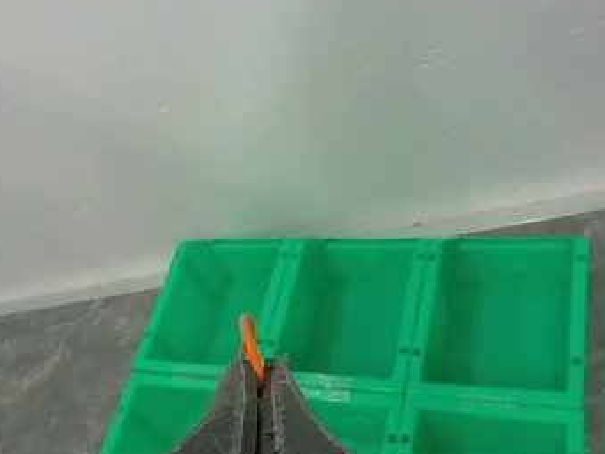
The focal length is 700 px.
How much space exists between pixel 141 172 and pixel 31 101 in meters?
0.118

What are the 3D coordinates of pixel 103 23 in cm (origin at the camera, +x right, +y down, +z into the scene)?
(-15.6, -15.8, 55.3)

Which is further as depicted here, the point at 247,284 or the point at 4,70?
the point at 247,284

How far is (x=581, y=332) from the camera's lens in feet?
1.618

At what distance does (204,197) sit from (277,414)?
0.592 metres

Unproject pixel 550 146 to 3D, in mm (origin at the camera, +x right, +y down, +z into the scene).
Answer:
(220, -71, 638)

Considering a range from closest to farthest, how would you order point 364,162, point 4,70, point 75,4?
point 75,4 → point 4,70 → point 364,162

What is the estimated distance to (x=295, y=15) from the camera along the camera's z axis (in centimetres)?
54.6

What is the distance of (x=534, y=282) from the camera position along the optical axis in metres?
0.608

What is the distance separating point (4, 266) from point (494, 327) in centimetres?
54.3

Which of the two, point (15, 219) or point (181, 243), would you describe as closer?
point (181, 243)

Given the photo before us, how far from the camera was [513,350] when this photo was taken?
58.1 centimetres

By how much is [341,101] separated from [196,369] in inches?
10.16

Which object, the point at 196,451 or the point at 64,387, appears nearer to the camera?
the point at 196,451

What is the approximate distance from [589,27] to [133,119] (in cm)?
37.8

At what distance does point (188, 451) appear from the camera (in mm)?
95

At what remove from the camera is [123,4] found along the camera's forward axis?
0.541m

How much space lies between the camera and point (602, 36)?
0.556 meters

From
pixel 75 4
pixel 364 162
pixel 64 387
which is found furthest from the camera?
pixel 64 387

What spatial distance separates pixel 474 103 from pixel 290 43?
16.5 centimetres

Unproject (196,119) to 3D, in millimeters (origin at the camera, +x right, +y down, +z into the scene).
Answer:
(-95, -94, 621)

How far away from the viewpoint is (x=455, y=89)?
594 millimetres

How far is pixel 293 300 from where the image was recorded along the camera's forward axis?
23.60 inches
